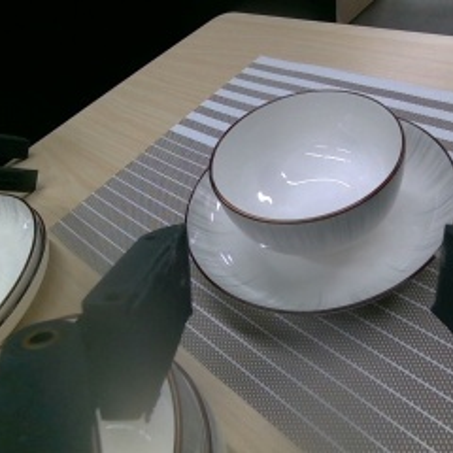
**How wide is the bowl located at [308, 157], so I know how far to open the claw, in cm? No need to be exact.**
Somewhere near 11 cm.

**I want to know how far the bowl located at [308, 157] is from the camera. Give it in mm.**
Estimated at 266 mm.

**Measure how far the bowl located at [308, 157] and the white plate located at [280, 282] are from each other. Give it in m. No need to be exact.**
They're about 0.08 m apart.

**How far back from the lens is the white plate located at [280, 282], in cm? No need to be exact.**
The camera is 26 cm from the white plate located at [280, 282].

